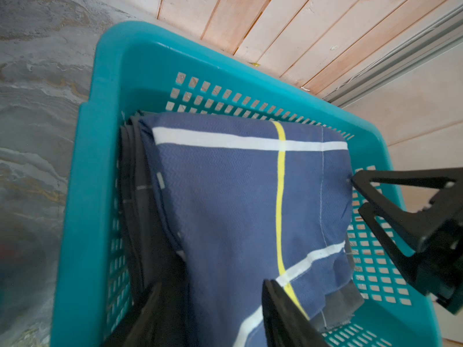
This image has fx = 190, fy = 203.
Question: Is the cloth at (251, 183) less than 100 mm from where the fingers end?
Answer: yes

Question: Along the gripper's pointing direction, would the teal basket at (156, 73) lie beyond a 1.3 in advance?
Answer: yes

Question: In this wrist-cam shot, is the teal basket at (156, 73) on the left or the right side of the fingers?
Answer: left

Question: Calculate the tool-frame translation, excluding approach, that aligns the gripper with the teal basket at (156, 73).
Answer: 38 mm left, 87 mm up

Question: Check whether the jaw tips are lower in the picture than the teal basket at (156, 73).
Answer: yes

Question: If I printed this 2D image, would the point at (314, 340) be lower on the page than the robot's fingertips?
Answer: yes

